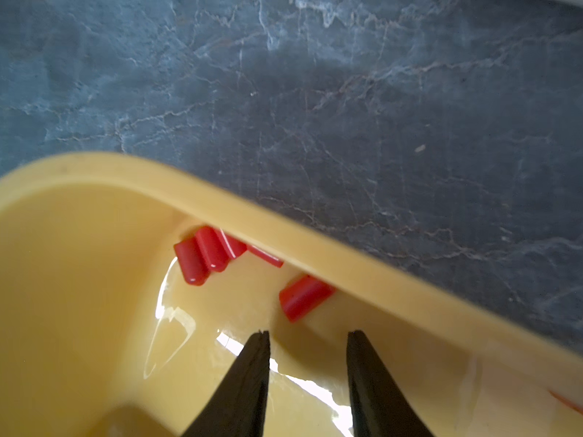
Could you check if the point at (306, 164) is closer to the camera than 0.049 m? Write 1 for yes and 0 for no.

0

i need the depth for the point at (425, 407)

About 0.095 m

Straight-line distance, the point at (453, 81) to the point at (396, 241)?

About 0.062 m

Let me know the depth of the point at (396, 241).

About 0.098 m

